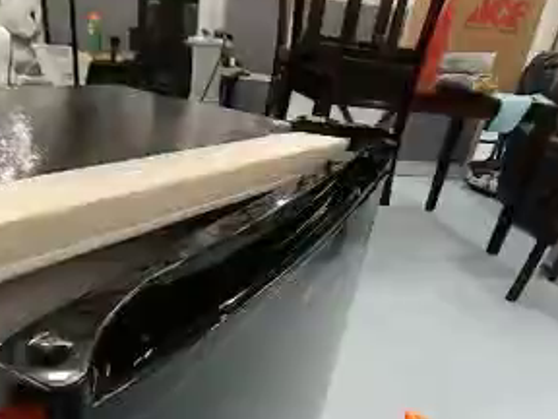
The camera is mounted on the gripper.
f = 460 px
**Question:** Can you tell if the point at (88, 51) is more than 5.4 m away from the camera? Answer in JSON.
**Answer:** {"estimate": false}

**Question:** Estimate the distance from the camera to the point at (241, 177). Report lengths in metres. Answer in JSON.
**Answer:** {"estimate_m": 0.33}

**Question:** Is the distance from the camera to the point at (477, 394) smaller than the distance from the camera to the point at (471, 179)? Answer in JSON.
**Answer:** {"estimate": true}

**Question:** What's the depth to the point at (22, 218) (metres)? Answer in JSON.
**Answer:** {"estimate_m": 0.19}

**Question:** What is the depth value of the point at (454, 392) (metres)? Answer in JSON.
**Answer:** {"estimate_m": 1.42}

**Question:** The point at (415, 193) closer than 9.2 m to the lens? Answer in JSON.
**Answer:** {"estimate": true}

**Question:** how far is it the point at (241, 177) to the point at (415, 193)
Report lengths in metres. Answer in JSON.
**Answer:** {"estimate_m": 3.67}

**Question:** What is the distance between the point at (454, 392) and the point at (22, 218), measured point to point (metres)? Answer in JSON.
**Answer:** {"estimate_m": 1.51}

